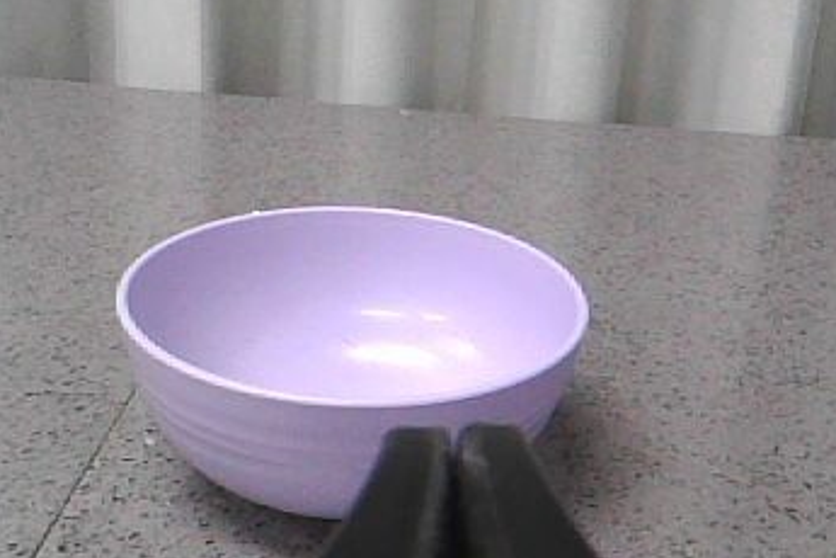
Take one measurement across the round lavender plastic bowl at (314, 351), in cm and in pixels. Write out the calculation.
Physical size ≈ 13.0 cm
Endpoints: (155, 417), (547, 256)
Size in the image = sqrt((547 - 155)^2 + (417 - 256)^2) = 424 px
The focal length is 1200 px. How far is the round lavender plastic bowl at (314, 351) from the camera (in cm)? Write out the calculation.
Distance = focal length * physical size / size in the image = 1200 * 13.0 / 424 = 36.8 cm
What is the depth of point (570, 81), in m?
0.759
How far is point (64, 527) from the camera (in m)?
0.332
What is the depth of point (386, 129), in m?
0.712
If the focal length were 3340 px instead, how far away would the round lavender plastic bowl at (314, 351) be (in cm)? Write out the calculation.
Distance = focal length * physical size / size in the image = 3340 * 13.0 / 424 = 102.4 cm
